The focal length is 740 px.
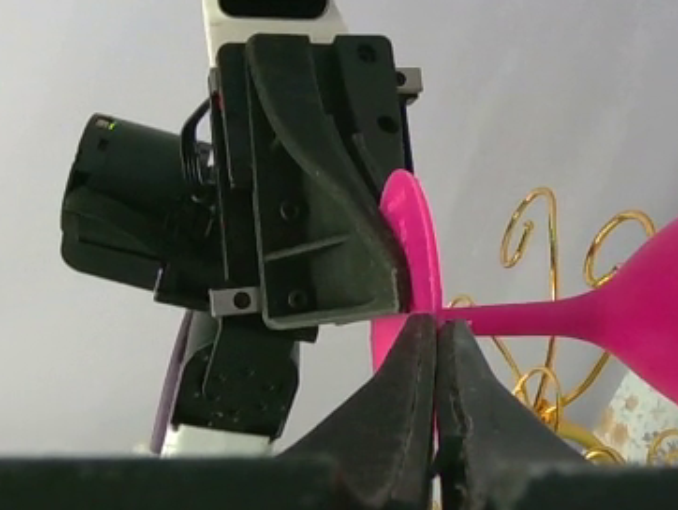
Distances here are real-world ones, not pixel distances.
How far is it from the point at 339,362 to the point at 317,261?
61.6 centimetres

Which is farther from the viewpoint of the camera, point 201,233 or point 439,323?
point 201,233

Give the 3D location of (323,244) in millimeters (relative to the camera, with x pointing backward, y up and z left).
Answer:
(-228, 3, 4)

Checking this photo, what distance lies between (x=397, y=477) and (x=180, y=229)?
27.1 cm

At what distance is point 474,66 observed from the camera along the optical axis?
0.728m

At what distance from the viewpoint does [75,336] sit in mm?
810

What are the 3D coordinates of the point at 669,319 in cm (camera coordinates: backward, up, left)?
(-17.2, -1.6, -8.2)

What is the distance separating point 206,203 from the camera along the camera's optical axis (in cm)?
32.9

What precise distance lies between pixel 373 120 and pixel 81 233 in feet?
0.506

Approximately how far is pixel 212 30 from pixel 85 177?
3.36 inches

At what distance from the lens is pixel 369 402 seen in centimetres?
9.7

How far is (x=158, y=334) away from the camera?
815 millimetres

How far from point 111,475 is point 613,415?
86.1 cm

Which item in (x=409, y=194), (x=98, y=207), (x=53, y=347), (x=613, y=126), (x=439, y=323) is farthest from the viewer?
(x=53, y=347)

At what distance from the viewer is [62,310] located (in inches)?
31.40

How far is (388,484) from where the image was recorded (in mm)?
68

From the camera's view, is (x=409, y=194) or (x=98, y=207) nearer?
(x=409, y=194)

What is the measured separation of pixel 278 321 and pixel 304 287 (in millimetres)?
14

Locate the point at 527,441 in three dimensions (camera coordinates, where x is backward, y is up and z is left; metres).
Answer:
(-0.081, -0.021, -0.021)

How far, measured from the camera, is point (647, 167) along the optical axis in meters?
0.778

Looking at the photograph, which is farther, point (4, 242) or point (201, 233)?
point (4, 242)

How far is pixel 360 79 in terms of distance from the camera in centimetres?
25.3

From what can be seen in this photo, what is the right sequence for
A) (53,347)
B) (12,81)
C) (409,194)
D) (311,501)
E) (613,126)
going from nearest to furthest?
(311,501) < (409,194) < (12,81) < (613,126) < (53,347)
